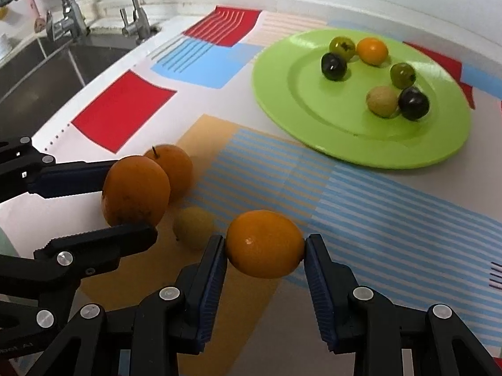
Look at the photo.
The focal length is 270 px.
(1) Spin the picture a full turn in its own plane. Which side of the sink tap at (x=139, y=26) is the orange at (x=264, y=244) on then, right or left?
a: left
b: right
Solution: b
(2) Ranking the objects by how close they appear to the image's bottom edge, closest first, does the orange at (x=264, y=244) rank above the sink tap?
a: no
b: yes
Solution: b
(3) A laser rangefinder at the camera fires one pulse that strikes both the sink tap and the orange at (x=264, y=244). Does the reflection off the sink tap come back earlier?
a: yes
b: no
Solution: b
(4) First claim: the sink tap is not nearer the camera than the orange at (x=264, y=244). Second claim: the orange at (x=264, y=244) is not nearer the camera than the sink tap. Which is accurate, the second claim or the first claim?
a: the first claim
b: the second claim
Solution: a
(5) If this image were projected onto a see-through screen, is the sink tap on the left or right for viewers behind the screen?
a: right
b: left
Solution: a
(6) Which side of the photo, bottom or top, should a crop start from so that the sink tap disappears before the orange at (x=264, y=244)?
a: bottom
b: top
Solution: b
